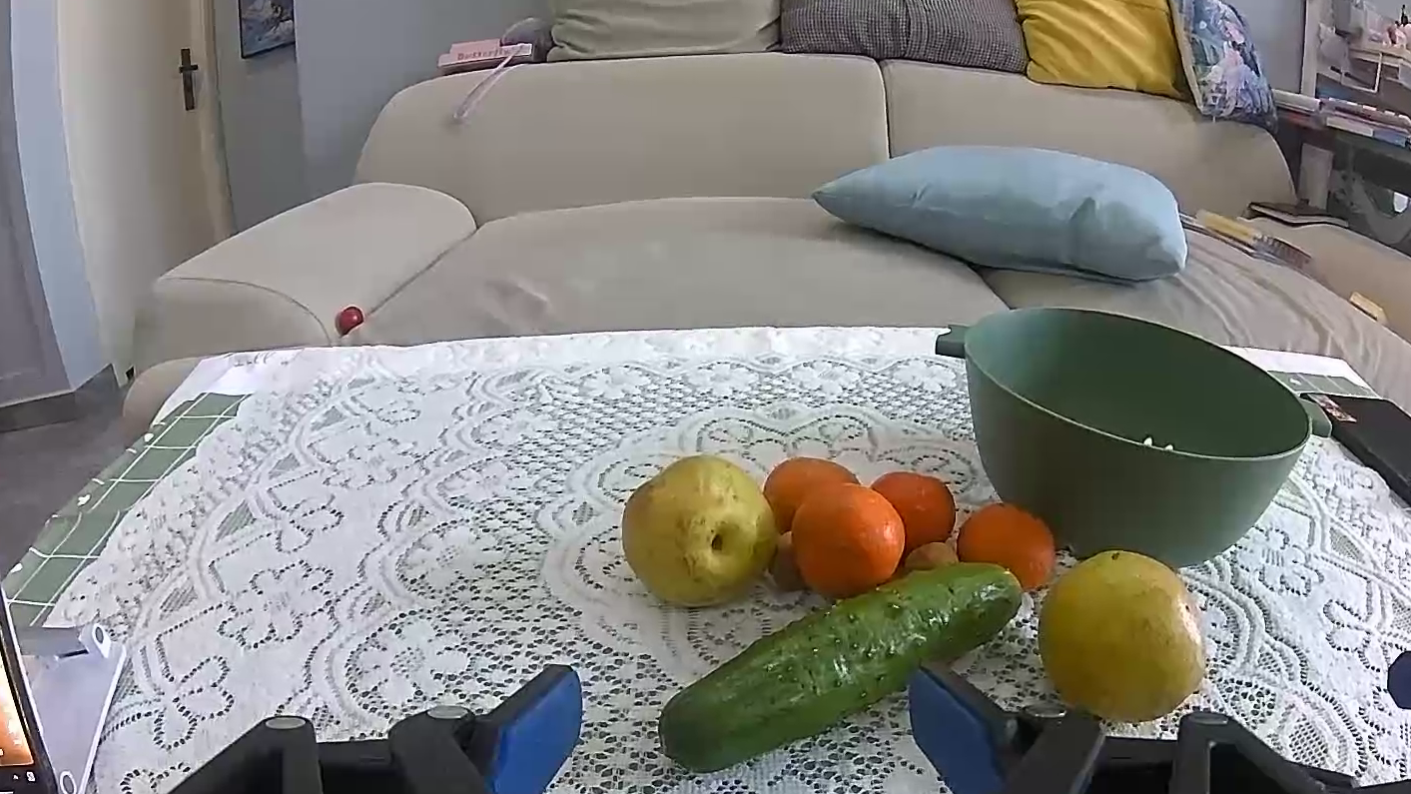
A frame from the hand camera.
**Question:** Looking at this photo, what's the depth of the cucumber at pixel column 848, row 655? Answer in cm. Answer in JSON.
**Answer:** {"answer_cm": 25.1}

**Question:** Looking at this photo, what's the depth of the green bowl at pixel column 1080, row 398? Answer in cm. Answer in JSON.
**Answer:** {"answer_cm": 44.3}

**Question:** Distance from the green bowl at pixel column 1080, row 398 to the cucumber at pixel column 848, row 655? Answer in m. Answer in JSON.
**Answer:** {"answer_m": 0.289}

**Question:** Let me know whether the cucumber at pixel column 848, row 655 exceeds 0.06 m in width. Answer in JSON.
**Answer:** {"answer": false}

